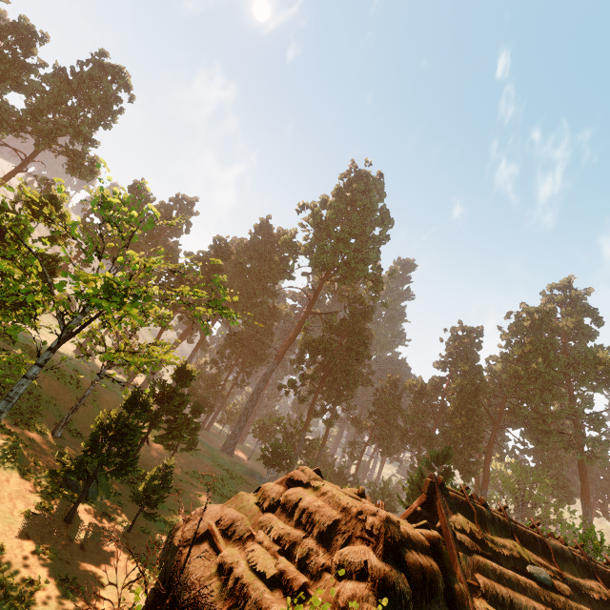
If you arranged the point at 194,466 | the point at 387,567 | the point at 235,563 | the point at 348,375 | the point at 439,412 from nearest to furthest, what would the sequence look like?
the point at 387,567 → the point at 235,563 → the point at 194,466 → the point at 348,375 → the point at 439,412

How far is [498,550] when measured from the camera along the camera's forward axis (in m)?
11.2

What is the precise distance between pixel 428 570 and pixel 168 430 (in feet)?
68.0

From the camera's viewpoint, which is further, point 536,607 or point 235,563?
point 536,607

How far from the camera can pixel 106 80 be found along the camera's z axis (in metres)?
35.1

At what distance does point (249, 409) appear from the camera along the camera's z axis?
136ft

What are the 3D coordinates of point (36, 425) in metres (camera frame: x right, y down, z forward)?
(-18.98, 8.53, 21.58)

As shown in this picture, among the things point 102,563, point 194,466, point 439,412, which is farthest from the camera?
point 439,412

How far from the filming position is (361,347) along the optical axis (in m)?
48.5

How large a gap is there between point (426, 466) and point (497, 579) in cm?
1878

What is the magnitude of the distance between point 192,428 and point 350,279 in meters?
28.8

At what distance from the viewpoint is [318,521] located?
698cm

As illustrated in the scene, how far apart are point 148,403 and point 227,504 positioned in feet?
32.2

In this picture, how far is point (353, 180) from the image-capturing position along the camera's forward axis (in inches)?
2228

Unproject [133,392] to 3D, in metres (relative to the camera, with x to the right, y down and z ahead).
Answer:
(-8.80, 4.49, 15.69)

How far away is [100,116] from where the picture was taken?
35.0m

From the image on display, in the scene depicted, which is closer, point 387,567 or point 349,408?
point 387,567

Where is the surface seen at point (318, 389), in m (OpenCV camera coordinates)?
(1.95, 11.91, 43.06)

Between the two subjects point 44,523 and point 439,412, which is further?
point 439,412

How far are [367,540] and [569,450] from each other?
2166 inches

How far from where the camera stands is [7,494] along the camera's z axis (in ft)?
43.1

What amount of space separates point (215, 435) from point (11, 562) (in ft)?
147

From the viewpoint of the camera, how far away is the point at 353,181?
56.4m
